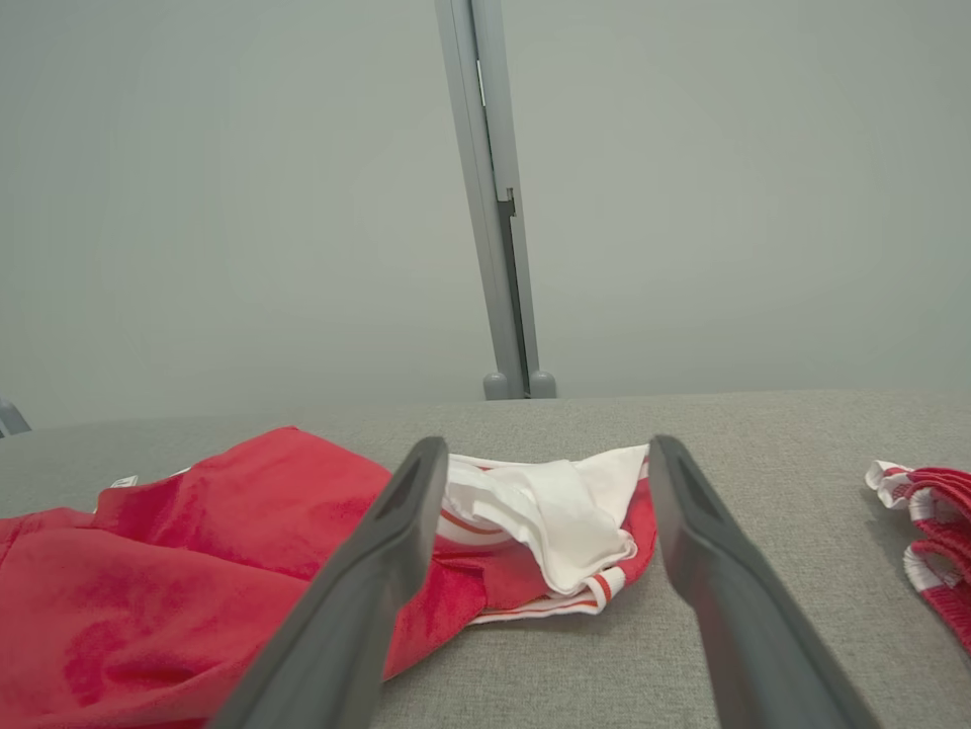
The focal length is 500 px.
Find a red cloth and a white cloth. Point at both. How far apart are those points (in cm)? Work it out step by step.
Red cloth: at (122, 600), depth ≈ 24.5 cm
White cloth: at (545, 504), depth ≈ 23.4 cm
Gap in the image plane ≈ 21.7 cm
Depth gap = 24.5 − 23.4 = 1.1 cm
Distance = √(gap in the image plane² + depth gap²) = √(21.7² + 1.1²) = 21.7 cm
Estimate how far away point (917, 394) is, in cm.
40.5
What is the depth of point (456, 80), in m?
0.587
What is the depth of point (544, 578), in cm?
22.2
